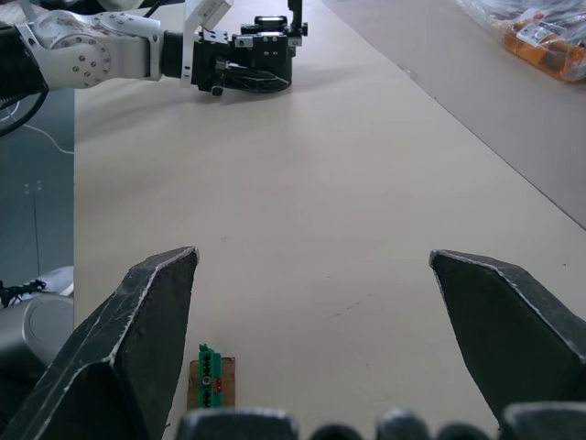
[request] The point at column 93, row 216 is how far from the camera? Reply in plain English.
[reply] From where the picture was taken, the point at column 93, row 216 is about 30.1 cm away.
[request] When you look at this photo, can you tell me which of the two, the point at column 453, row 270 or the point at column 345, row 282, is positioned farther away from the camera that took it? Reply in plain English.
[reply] Comparing the point at column 453, row 270 with the point at column 345, row 282, the object at greater depth is the point at column 345, row 282.
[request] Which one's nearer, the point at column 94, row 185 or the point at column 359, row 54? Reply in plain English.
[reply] Of the point at column 359, row 54 and the point at column 94, row 185, the one nearer the lens is the point at column 94, row 185.
